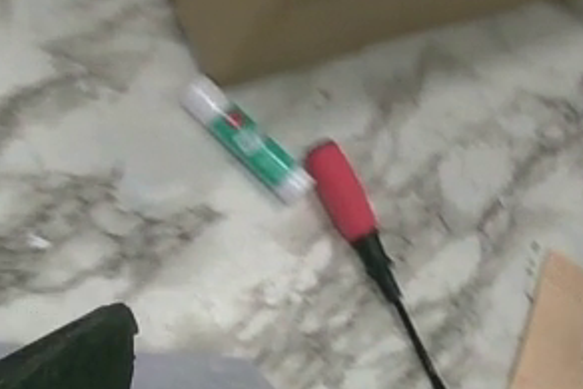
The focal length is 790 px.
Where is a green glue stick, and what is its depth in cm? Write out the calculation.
Location: (232, 126)
Opposite edges: (190, 84), (302, 196)
Apparent size = sqrt((302 - 190)^2 + (196 - 84)^2) = 158 px
True size ≈ 8.2 cm
Depth = focal length * true size / apparent size = 790 * 8.2 / 158 = 41.0 cm
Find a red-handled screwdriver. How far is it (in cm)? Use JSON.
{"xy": [342, 196], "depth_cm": 43.1}
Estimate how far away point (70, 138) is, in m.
0.384
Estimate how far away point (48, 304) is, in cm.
35.4
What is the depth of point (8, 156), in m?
0.366
